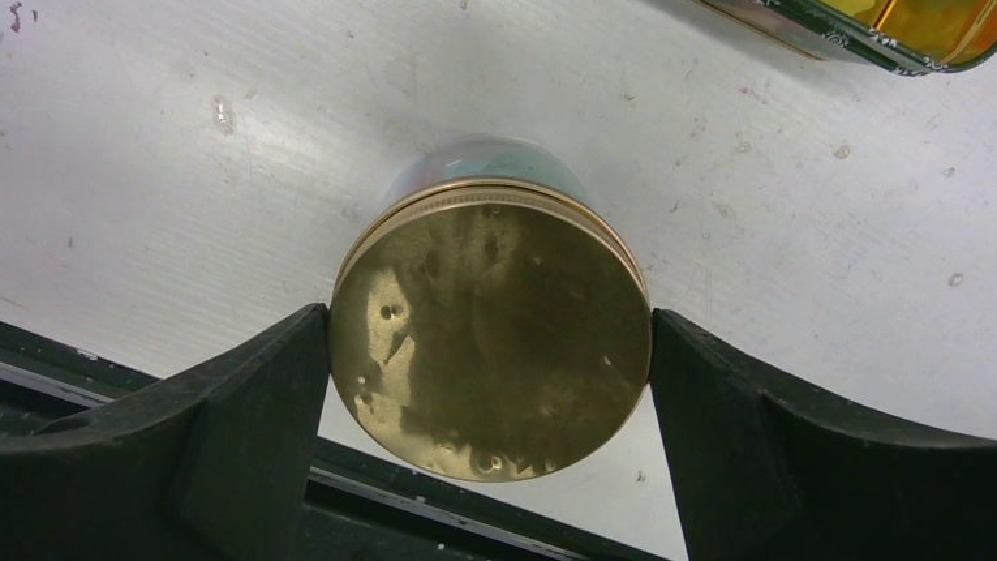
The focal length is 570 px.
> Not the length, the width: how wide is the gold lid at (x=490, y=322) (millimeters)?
roughly 76 millimeters
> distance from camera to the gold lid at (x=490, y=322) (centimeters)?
About 13.2 centimeters.
